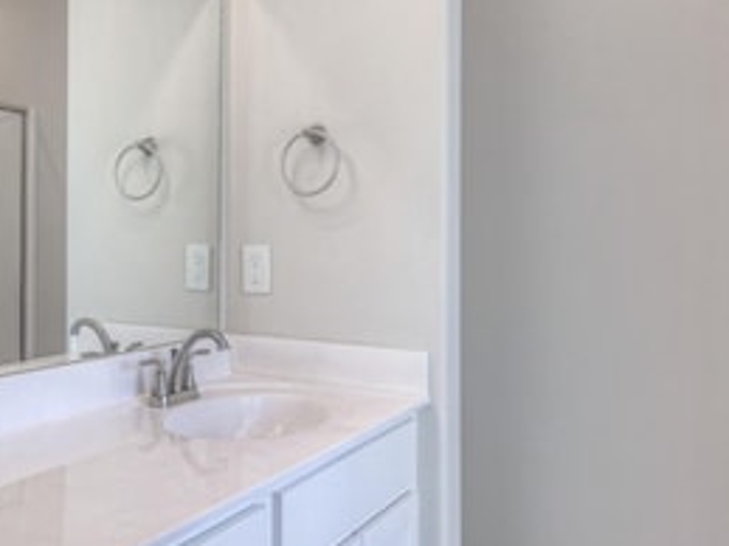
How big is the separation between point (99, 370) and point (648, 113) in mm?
1801

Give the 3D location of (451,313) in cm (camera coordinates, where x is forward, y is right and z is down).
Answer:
(182, 17, 9)

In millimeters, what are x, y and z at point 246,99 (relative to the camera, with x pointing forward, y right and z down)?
(1972, -317, -451)

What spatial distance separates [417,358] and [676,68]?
1.30 metres

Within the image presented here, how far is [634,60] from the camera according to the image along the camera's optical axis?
2.52 metres

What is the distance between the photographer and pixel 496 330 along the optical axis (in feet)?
8.91

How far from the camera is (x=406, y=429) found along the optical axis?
1.72 metres

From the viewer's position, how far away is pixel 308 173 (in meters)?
1.91

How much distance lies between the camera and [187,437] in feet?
4.97

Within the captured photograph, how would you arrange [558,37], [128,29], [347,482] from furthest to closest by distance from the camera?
[558,37] > [128,29] > [347,482]

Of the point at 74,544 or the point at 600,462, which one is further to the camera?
the point at 600,462

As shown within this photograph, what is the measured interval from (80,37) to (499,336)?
169 centimetres

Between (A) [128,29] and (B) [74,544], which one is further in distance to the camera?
(A) [128,29]

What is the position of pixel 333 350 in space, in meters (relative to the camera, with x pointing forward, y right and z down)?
(1.88, -0.09, 0.18)

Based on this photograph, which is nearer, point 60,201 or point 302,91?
point 60,201

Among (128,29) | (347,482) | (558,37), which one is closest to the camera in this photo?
(347,482)

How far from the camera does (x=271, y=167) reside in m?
1.95

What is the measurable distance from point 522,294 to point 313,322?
0.99m

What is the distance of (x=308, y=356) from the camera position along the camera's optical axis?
6.27 ft

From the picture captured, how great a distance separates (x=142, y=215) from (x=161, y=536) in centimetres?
100

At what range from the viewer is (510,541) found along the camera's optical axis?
2734 millimetres

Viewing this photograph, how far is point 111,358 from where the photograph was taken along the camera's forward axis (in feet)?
5.26

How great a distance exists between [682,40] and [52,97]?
72.6 inches
